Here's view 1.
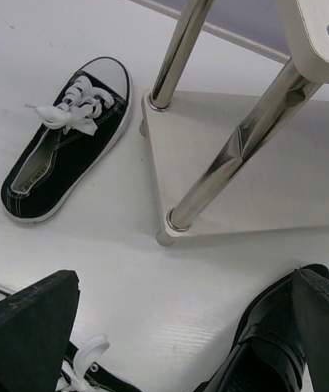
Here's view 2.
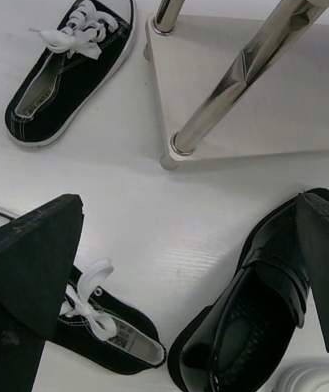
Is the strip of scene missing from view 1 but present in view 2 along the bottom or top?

Bottom.

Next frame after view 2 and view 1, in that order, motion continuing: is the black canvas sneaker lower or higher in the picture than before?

Lower.

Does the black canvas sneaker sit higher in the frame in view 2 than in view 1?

Yes.

